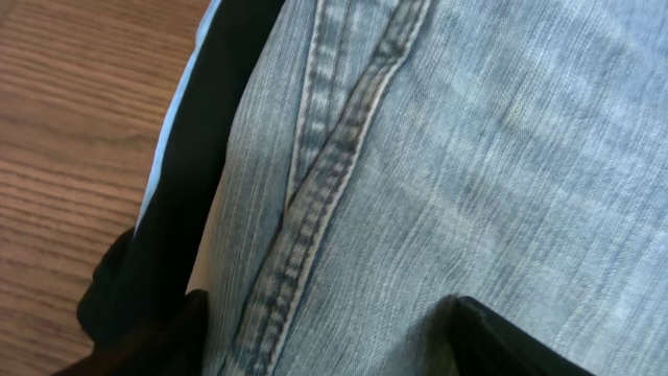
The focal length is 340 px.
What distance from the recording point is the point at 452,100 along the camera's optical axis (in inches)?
3.47

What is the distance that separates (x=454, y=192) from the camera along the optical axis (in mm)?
87

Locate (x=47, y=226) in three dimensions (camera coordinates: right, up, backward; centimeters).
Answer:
(-13.1, -1.7, -15.3)

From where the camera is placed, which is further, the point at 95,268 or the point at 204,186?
the point at 95,268

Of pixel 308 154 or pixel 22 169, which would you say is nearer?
pixel 308 154

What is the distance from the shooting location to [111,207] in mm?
155

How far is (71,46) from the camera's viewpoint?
7.00 inches

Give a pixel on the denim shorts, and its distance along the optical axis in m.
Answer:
(470, 157), 0.088 m

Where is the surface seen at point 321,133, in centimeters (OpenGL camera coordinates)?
(-0.3, 1.4, -8.6)

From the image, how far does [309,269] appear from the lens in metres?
0.079

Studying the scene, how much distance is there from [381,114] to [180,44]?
0.479 feet

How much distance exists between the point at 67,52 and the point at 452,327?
0.221 meters

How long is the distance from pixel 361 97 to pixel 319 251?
4.0 centimetres

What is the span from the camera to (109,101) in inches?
6.68

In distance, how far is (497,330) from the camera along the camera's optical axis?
65mm

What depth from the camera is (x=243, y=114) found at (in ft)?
0.294
